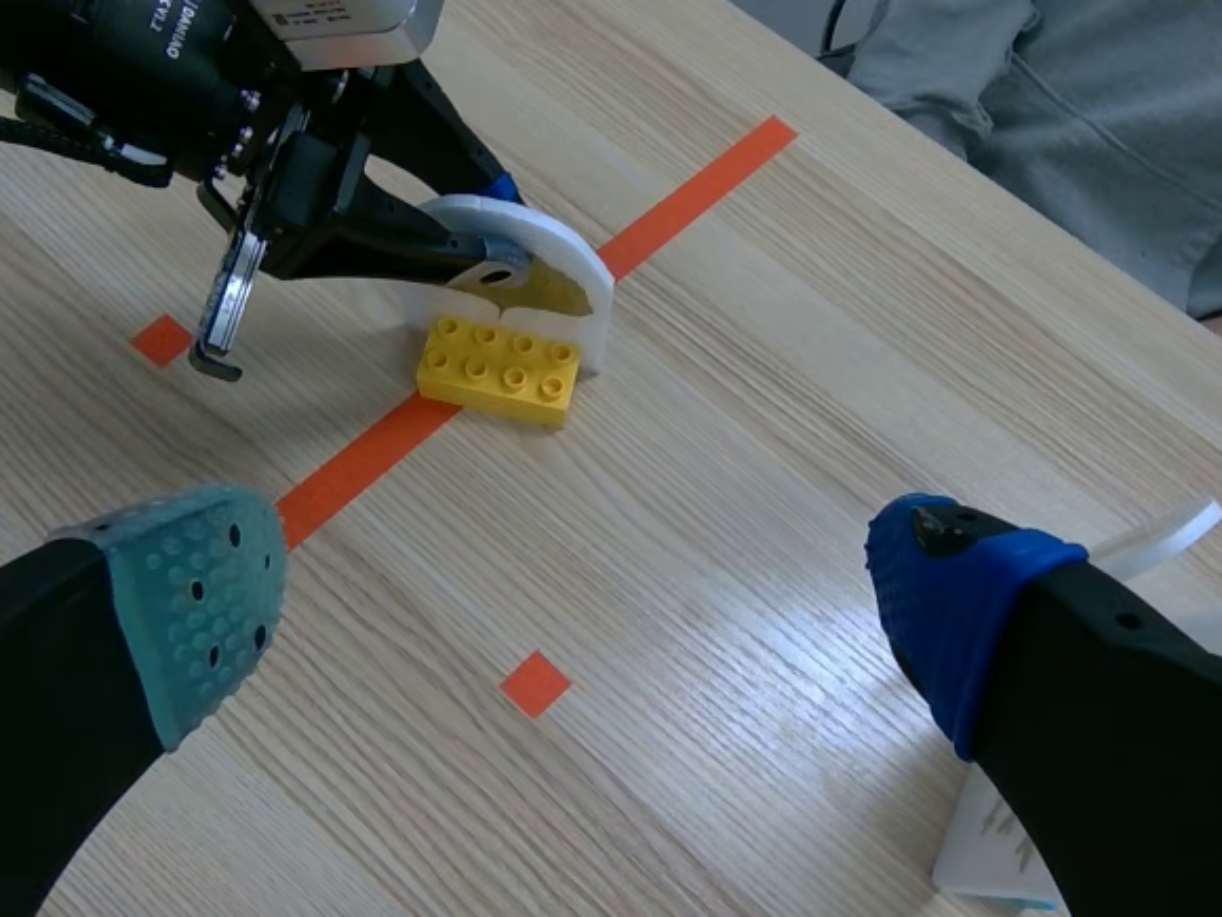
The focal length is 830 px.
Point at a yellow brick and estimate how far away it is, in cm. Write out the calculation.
Pixel: (483, 367)
Edge pixels: (423, 352), (571, 386)
Size in the image = sqrt((571 - 423)^2 + (386 - 352)^2) = 152 px
Real size: about 6.5 cm
Distance from the camera = focal length * real size / size in the image = 830 * 6.5 / 152 = 35.5 cm
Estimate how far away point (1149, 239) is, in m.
0.66
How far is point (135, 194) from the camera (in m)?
0.38
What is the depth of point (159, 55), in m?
0.21
